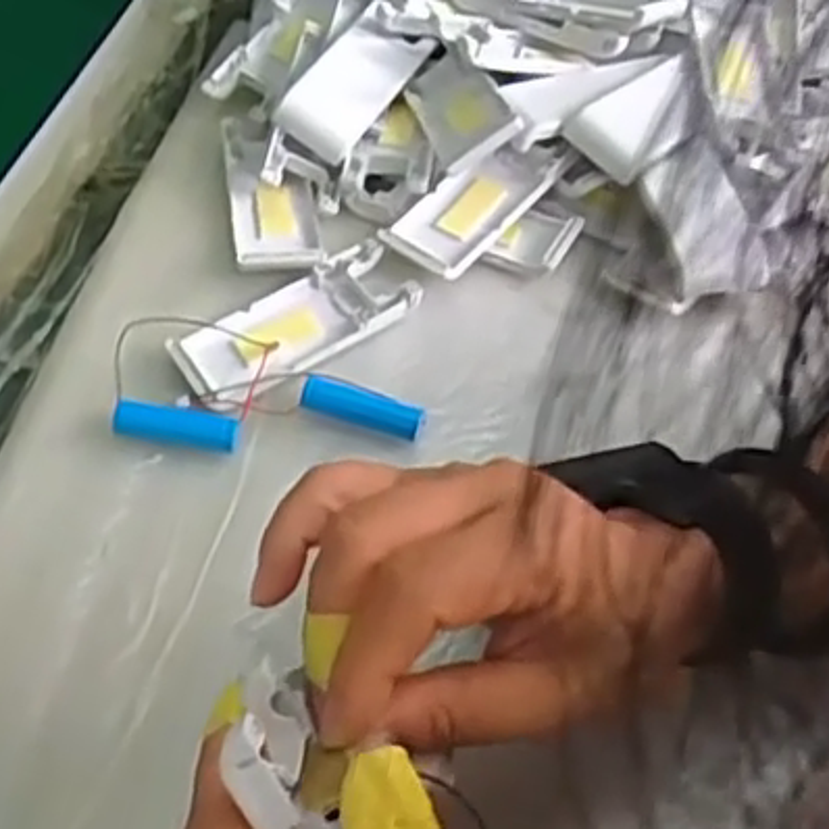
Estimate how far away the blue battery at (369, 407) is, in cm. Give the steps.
Edge pixels: (302, 387), (420, 425)
Physical span ≈ 5.1 cm
Apparent span = √((420 - 302)² + (425 - 387)²) = 124 px
Focal length ≈ 1200 px
Depth = focal length × physical span / apparent span = 1200 × 5.1 / 124 = 49.4 cm
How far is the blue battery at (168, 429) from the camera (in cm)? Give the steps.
Edge pixels: (113, 416), (238, 435)
Physical span ≈ 5.1 cm
Apparent span = √((238 - 113)² + (435 - 416)²) = 126 px
Depth = focal length × physical span / apparent span = 1200 × 5.1 / 126 = 48.6 cm
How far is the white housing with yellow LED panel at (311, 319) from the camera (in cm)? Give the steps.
Edge pixels: (195, 393), (411, 280)
Physical span ≈ 10.4 cm
Apparent span = √((411 - 195)² + (393 - 280)²) = 244 px
Depth = focal length × physical span / apparent span = 1200 × 10.4 / 244 = 51.1 cm
